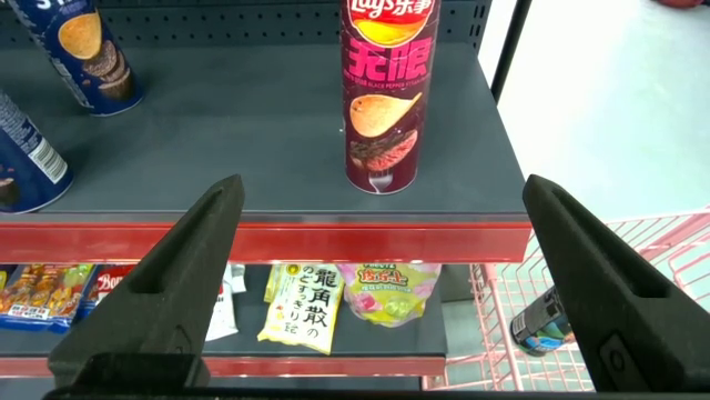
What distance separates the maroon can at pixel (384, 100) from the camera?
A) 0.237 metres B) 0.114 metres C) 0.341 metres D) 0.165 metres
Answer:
A
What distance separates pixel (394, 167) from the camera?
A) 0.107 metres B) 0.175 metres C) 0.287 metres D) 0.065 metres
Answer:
C
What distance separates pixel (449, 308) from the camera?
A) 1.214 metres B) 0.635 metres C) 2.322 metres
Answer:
A
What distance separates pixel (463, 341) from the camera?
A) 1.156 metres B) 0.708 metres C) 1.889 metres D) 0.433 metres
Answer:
A
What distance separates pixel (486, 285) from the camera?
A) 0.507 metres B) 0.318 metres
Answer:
A
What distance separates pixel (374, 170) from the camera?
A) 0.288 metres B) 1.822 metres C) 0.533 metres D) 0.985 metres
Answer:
A
